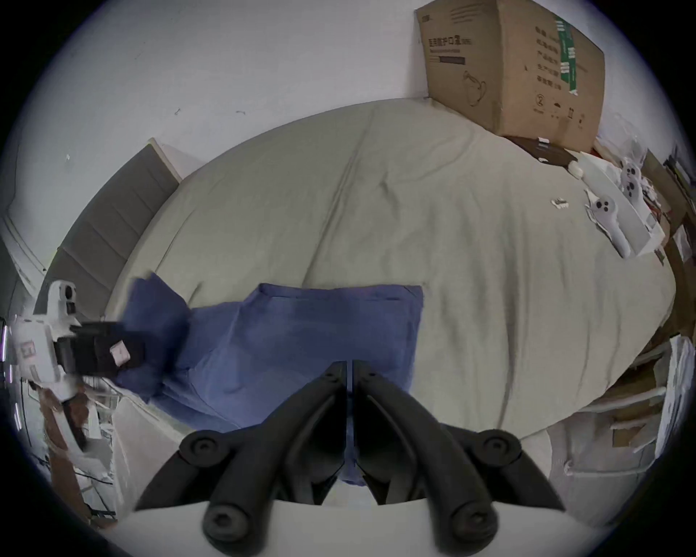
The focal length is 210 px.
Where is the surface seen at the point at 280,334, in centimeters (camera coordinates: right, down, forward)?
(-6.5, 5.3, 18.7)

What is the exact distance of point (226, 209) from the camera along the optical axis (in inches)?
16.43

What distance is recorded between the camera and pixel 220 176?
1.956 feet

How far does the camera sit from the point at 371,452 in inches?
2.70

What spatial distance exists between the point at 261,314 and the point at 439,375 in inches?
7.28

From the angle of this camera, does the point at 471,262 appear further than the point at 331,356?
Yes

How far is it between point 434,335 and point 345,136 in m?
0.550

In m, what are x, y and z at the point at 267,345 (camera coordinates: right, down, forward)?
(-0.078, 0.064, 0.183)

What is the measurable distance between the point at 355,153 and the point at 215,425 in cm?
52.5

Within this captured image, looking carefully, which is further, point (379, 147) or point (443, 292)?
point (379, 147)

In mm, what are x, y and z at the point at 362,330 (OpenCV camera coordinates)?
(13, 45, 178)

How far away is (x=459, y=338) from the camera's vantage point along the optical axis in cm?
16.8

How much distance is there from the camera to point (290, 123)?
2.603 ft

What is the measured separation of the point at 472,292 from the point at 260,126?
1.183 metres

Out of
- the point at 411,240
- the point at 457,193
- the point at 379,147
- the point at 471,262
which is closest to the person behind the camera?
the point at 471,262

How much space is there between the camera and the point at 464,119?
459 mm

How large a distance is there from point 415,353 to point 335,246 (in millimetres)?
162

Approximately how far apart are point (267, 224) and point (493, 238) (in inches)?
13.54

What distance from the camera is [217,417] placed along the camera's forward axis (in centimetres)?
15.2

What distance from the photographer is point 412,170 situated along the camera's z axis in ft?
1.061

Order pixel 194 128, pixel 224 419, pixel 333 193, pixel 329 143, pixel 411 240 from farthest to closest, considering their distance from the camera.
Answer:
1. pixel 194 128
2. pixel 329 143
3. pixel 333 193
4. pixel 411 240
5. pixel 224 419

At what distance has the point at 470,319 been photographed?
6.86 inches

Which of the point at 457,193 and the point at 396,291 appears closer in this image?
the point at 396,291
